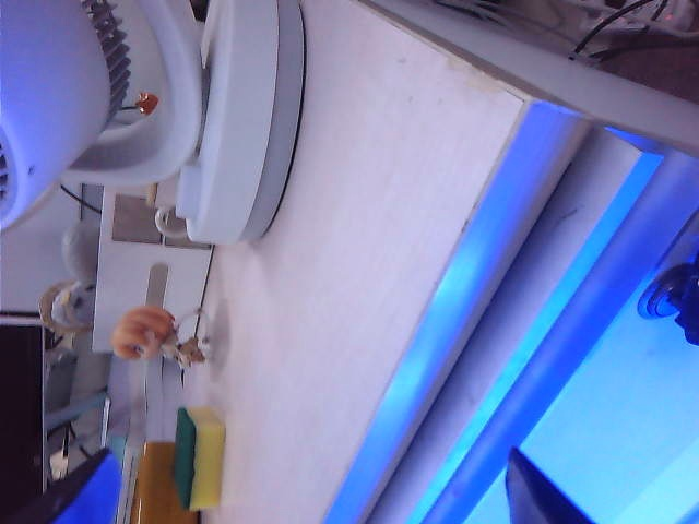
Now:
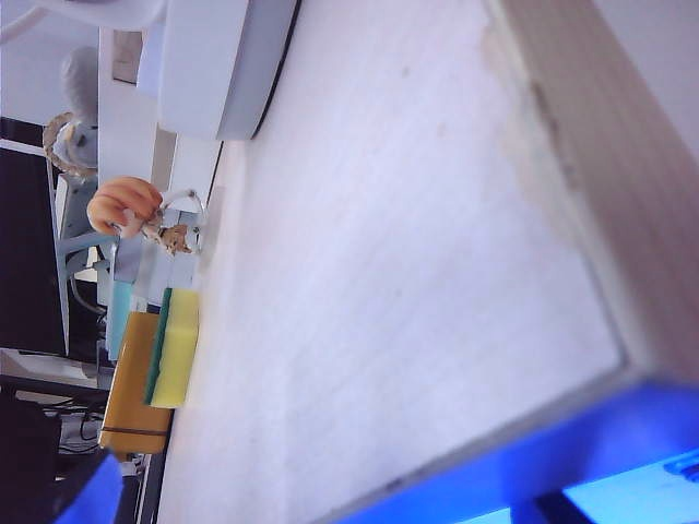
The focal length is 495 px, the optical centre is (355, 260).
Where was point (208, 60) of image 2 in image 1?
[242, 172]
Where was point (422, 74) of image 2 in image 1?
[417, 97]
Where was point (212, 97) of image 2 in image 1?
[243, 198]
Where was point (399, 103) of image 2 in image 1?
[407, 115]
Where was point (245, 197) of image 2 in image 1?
[268, 272]
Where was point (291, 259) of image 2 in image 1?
[347, 244]
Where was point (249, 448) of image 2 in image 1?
[345, 372]
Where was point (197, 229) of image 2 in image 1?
[207, 341]
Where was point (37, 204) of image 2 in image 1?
[28, 376]
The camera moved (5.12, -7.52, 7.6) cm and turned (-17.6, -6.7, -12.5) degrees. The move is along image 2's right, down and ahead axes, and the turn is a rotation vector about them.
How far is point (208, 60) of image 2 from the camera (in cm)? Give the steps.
Match in image 1: (242, 172)
Lens distortion: small
Corrected for the turn = (242, 172) rotated by (17.6, 6.7, 12.5) degrees = (333, -15)
Parallax in x = 333 - 208 = 125 px
Pixels from centre = 333 - 355 = -22 px
Depth = (focal length · move right - pixels from centre · move ahead) / parallax = (495 · 5.12 - (-22) · 7.6) / 125 = (2534.4 - (-167.2)) / 125 = 2701.6 / 125 = 21.6 cm
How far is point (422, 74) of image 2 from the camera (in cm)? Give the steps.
Match in image 1: (417, 97)
Lens distortion: small
Corrected for the turn = (417, 97) rotated by (17.6, 6.7, 12.5) degrees = (552, -75)
Parallax in y = -75 - 74 = -149 px
Pixels from centre = -75 - 260 = -335 px
Depth = (focal length · move down - pixels from centre · move ahead) / parallax = (495 · (-7.52) - (-335) · 7.6) / (-149) = (-3722.4 - (-2546)) / (-149) = -1176.4 / (-149) = 7.9 cm
